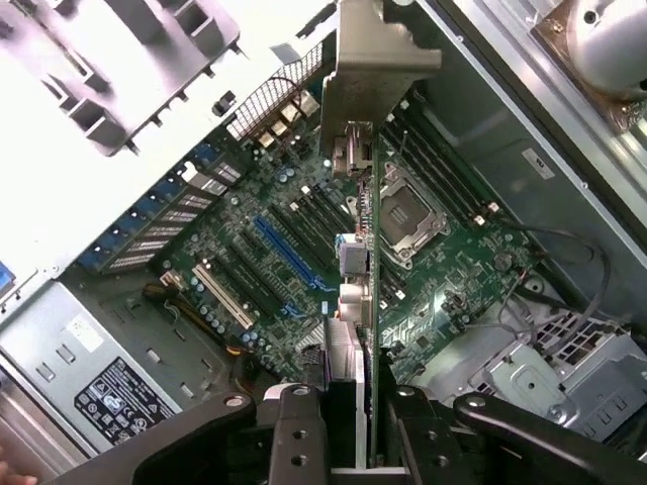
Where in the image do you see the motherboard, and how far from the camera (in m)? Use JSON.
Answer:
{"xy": [455, 274], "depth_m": 0.435}

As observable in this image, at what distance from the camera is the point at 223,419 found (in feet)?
0.30

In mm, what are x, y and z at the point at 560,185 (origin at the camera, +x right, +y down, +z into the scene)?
(187, -49, 311)

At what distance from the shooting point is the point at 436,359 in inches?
17.38

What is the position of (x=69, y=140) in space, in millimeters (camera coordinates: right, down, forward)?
(-285, -120, 443)

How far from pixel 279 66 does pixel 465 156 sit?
236 mm

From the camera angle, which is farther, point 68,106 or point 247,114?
point 68,106

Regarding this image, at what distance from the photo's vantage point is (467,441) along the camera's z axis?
0.10 metres

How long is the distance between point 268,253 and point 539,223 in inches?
11.00

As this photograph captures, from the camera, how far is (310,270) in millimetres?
431

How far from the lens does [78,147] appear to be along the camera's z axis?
44.3cm

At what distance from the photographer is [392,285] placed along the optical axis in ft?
1.42

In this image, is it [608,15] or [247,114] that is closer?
[247,114]

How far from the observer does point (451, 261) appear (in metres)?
0.43

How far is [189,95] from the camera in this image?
1.450 feet

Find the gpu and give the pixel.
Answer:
[371,232]

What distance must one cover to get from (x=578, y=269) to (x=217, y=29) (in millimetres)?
446

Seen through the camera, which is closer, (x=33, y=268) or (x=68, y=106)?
(x=33, y=268)

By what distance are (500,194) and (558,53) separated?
0.18 meters
